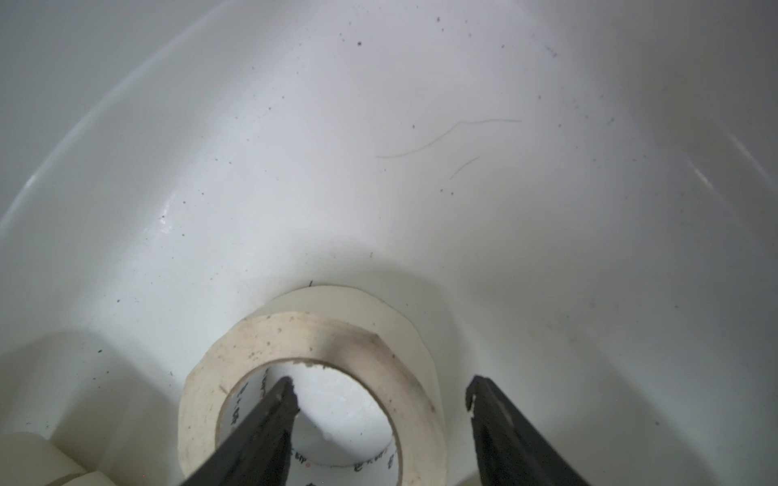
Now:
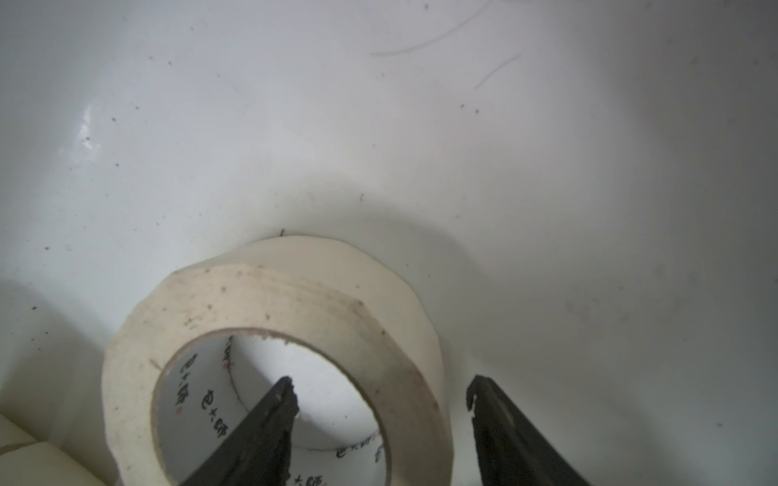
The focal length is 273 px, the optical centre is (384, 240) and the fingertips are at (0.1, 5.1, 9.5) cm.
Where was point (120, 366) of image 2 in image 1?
[196, 392]
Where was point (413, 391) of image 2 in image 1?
[416, 398]
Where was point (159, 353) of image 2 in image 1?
[227, 381]
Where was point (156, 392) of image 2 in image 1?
[222, 412]
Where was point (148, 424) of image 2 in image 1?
[213, 439]
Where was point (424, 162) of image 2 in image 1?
[416, 229]
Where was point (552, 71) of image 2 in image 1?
[501, 168]
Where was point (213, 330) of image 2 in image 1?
[270, 361]
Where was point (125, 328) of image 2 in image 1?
[203, 362]
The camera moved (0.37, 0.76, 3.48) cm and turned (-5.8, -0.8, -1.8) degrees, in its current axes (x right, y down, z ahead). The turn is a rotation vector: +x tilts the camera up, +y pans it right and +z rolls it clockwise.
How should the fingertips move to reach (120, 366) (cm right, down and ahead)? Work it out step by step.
Same point in image 1: (196, 392)
Lens distortion: small
With the camera's turn undone = (196, 392) rotated by (5.8, 0.8, 1.8) degrees = (206, 351)
Shift in x = 206 − 120 = 86 px
Pixels from centre = 206 − 384 = -178 px
Depth = (focal length × move right − pixels from centre × move ahead) ÷ shift = (273 × 0.37 − (-178) × 3.48) ÷ 86 = (101.01 − (-619.44)) ÷ 86 = 720.45 ÷ 86 = 8.4 cm
Right of the camera ≈ -8.1 cm
Down from the camera ≈ 3.6 cm
From the fingertips = (right, down, depth) − fingertips = (-8.1, 3.6, 8.4) − (0.1, 5.1, 9.5) = (-8.2, -1.5, -1.1) cm
Is that point where the fingertips would close? no
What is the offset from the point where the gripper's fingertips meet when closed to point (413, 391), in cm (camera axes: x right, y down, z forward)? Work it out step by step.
Same point in image 1: (416, 398)
Lens distortion: small, but non-square pixels can throw off triangulation
Depth by eye ≈ 7.0 cm
Right of the camera ≈ 0.7 cm
Down from the camera ≈ 3.6 cm
From the fingertips = (right, down, depth) − fingertips = (0.7, 3.6, 7.0) − (0.1, 5.1, 9.5) = (0.6, -1.5, -2.5) cm
Is that point where the fingertips would close? no
